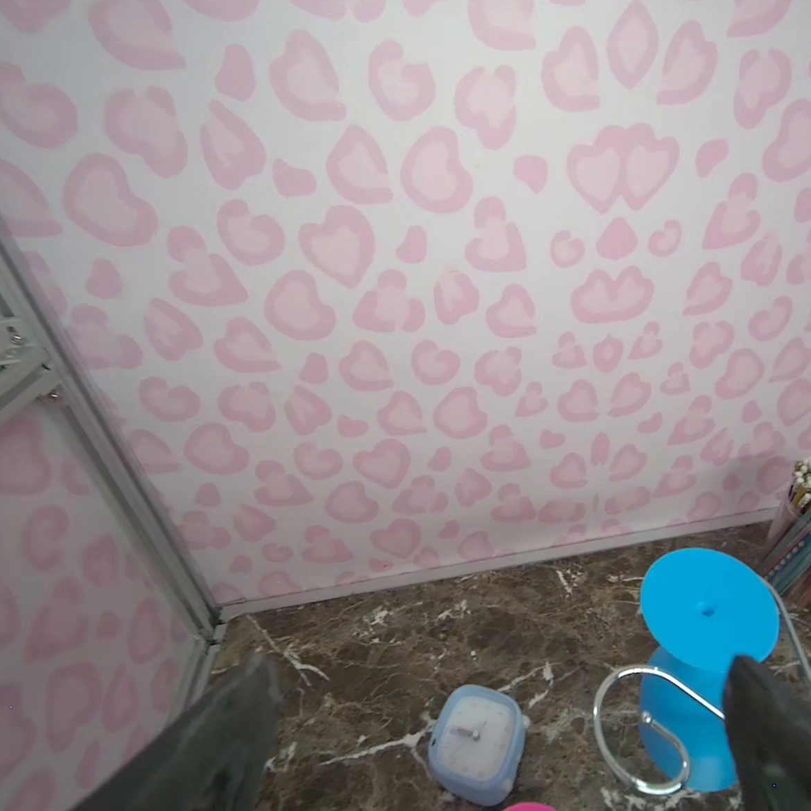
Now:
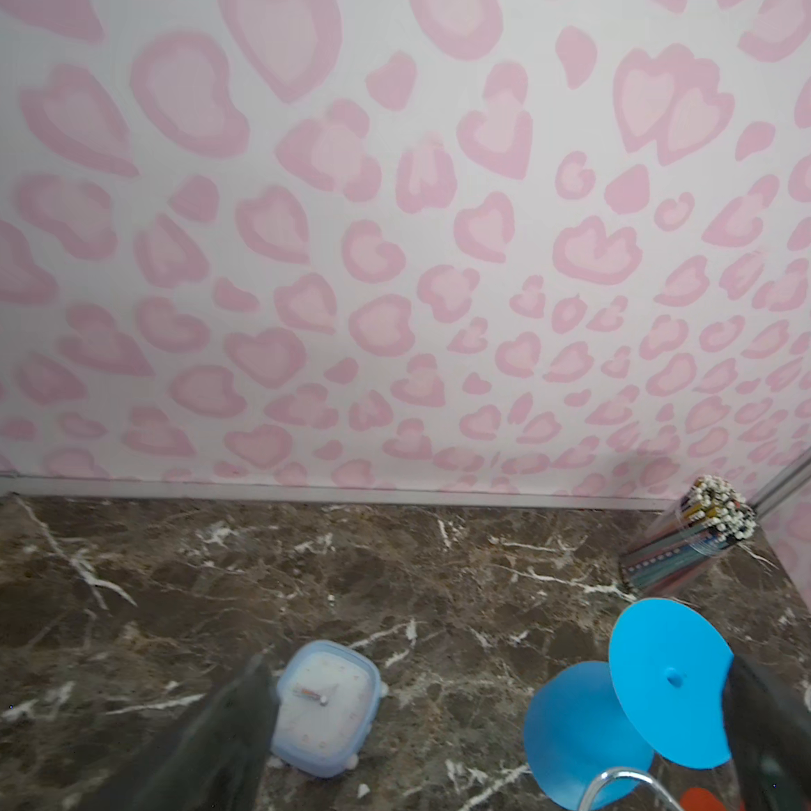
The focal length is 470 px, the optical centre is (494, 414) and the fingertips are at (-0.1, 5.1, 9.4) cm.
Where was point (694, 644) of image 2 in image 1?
[727, 581]
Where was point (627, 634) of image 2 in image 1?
[656, 583]
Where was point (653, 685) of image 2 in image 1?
[687, 618]
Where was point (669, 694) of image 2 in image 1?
[704, 624]
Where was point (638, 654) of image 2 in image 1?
[671, 597]
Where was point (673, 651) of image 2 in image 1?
[705, 589]
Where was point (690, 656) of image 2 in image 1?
[724, 590]
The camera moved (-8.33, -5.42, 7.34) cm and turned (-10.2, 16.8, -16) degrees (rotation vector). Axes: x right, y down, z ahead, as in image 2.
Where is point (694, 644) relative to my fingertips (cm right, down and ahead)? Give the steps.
Match in image 1: (727, 581)
Lens distortion: small
Corrected for the turn = (727, 581) rotated by (10.2, -16.8, 16) degrees = (532, 515)
Disparity in x = 532 - 694 = -162 px
Pixels from centre = 532 - 494 = 38 px
Depth = (focal length · move right - pixels from centre · move ahead) / disparity = (470 · (-8.33) - 38 · 7.34) / (-162) = (-3915.1 - 278.92) / (-162) = -4194.02 / (-162) = 25.9 cm
Right of the camera ≈ 11.1 cm
Down from the camera ≈ 11.9 cm
Offset = (right, down, depth) - fingertips = (11.1, 11.9, 25.9) - (-0.1, 5.1, 9.4) = (11.2, 6.8, 16.5) cm
Is that point where the fingertips would close? no
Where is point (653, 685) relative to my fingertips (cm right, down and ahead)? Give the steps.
Match in image 1: (687, 618)
Lens distortion: small
Corrected for the turn = (687, 618) rotated by (10.2, -16.8, 16) degrees = (490, 539)
Disparity in x = 490 - 653 = -163 px
Pixels from centre = 490 - 494 = -4 px
Depth = (focal length · move right - pixels from centre · move ahead) / disparity = (470 · (-8.33) - (-4) · 7.34) / (-163) = (-3915.1 - (-29.36)) / (-163) = -3885.74 / (-163) = 23.8 cm
Right of the camera ≈ 8.1 cm
Down from the camera ≈ 12.8 cm
Offset = (right, down, depth) - fingertips = (8.1, 12.8, 23.8) - (-0.1, 5.1, 9.4) = (8.2, 7.7, 14.4) cm
Is that point where the fingertips would close? no
